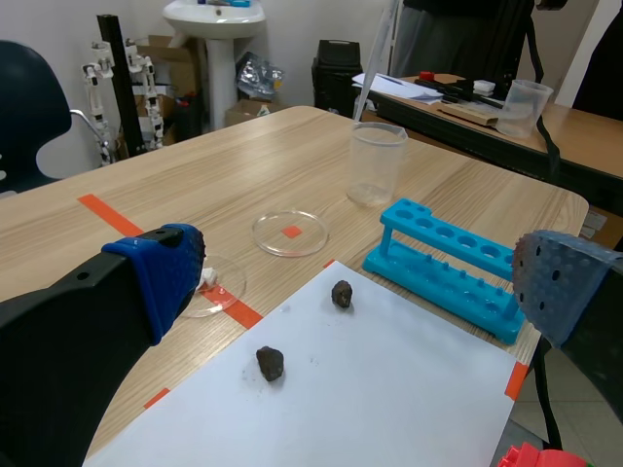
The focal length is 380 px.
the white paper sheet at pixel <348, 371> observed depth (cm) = 32.3
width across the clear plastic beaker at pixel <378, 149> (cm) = 6.5
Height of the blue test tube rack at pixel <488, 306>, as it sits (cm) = 7.8
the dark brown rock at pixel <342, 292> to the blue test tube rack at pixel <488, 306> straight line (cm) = 14.5
